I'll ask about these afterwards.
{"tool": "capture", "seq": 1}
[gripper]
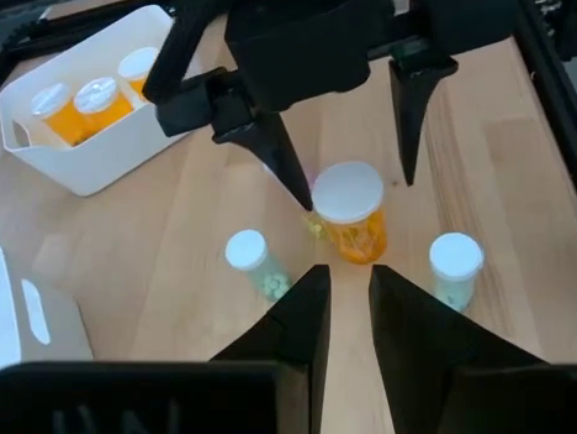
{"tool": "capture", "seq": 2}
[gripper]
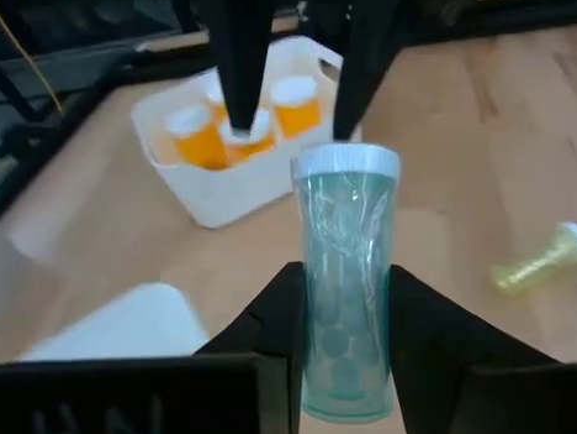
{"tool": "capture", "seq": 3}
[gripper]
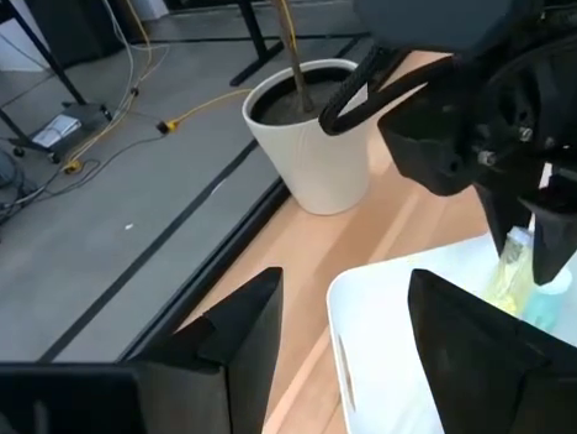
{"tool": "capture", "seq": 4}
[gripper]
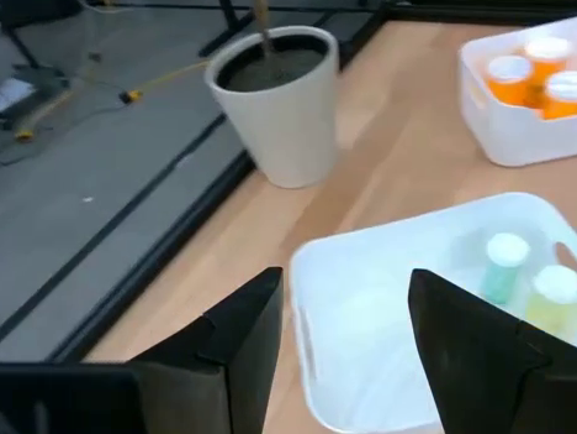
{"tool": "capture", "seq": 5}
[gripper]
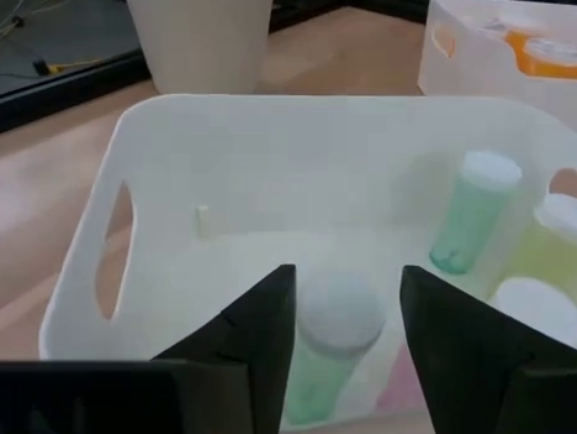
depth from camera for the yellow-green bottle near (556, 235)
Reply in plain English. Looks like 6.0 inches.
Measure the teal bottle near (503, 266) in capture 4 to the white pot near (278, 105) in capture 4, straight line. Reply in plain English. Straight line: 9.3 inches.
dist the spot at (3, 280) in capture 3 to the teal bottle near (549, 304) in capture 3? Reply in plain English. 100.7 inches or so.
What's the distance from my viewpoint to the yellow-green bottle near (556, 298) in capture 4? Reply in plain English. Somewhere near 9.9 inches.
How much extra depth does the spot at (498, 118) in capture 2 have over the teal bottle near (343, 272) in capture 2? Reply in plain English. 11.7 inches farther.
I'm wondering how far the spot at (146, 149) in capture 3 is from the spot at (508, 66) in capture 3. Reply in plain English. roughly 109.1 inches
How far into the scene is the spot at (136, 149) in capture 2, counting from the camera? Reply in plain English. 20.3 inches.
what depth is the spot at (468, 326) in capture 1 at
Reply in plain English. 2.8 inches or so.
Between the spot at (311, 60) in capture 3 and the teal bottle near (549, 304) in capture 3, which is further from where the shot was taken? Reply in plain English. the spot at (311, 60) in capture 3
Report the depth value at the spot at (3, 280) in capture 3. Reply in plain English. The spot at (3, 280) in capture 3 sits about 85.8 inches away.
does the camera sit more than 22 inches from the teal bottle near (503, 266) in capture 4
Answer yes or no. No
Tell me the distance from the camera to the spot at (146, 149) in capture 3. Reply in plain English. About 106.6 inches from the camera.
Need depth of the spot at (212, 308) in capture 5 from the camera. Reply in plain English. Maybe 7.3 inches.
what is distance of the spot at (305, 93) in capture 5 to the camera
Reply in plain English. Around 15.0 inches.
